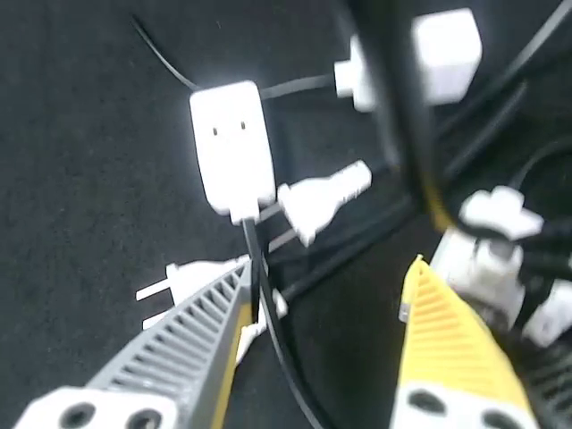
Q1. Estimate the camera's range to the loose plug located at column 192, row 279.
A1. 15.7 cm

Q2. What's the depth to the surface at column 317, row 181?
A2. 16.7 cm

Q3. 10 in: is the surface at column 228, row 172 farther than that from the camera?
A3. nope

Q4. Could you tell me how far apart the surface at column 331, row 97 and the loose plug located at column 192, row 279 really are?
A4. 10.2 cm

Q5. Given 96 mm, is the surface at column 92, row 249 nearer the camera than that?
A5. nope

